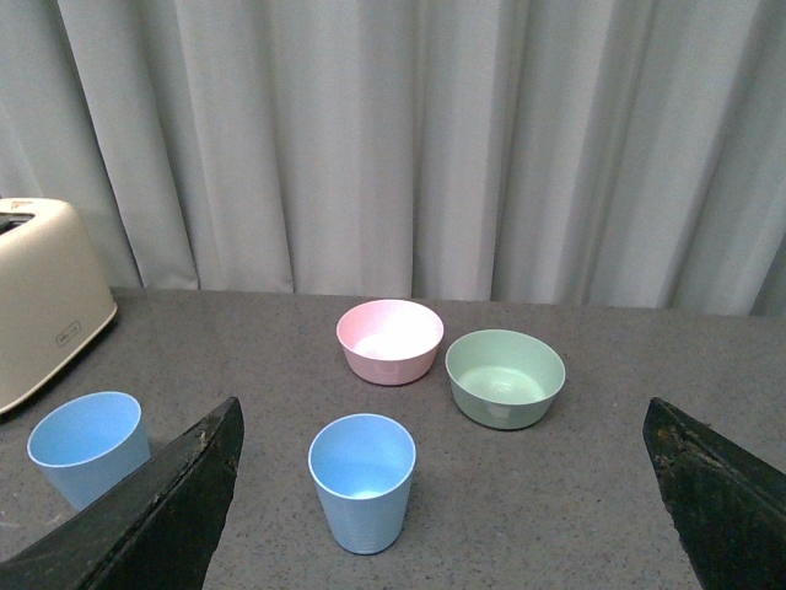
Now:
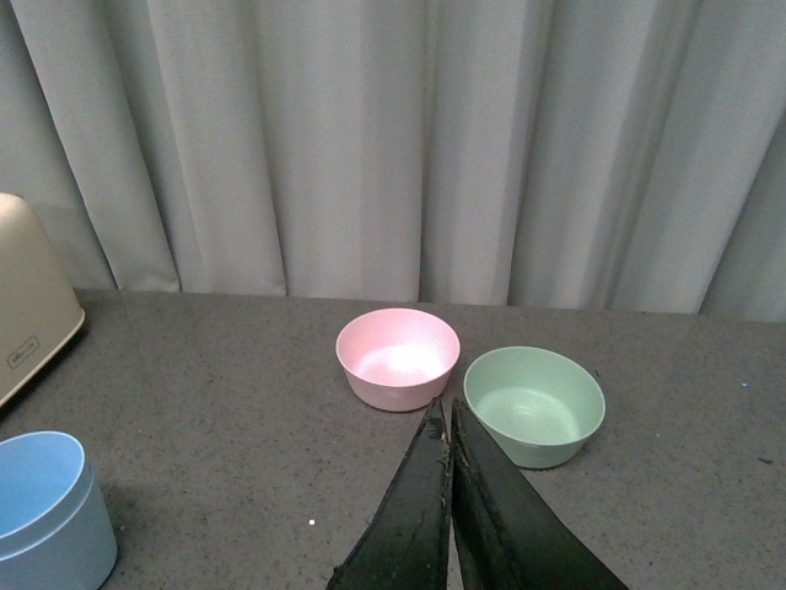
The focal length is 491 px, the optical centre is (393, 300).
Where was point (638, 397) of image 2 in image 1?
[600, 375]
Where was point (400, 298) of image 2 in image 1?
[395, 294]
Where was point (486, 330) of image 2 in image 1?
[470, 321]
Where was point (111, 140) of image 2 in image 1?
[144, 155]
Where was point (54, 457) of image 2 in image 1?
[106, 406]
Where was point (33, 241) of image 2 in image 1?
[78, 240]
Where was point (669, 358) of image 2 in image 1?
[632, 344]
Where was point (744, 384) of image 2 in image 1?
[695, 365]
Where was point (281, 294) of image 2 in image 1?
[289, 291]
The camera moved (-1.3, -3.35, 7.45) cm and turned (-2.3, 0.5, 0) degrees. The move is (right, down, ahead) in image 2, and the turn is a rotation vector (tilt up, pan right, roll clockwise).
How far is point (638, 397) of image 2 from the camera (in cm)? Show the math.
Same point in image 1: (600, 375)
Lens distortion: small
With the camera's turn undone = (600, 375) rotated by (2.3, -0.5, 0) degrees = (594, 355)
Parallax in x = 594 − 638 = -44 px
Pixels from centre = 594 − 393 = 201 px
Depth = (focal length × move right − pixels from centre × move ahead) ÷ parallax = (491 × (-1.3) − 201 × 7.45) ÷ (-44) = (-638.3 − 1497.45) ÷ (-44) = -2135.75 ÷ (-44) = 48.5 cm
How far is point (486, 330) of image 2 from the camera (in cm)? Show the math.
Same point in image 1: (470, 321)
Lens distortion: small
With the camera's turn undone = (470, 321) rotated by (2.3, -0.5, 0) degrees = (466, 301)
Parallax in y = 301 − 330 = -29 px
Pixels from centre = 301 − 300 = 1 px
Depth = (focal length × move down − pixels from centre × move ahead) ÷ parallax = (491 × (-3.35) − 1 × 7.45) ÷ (-29) = (-1644.85 − 7.45) ÷ (-29) = -1652.3 ÷ (-29) = 57.0 cm
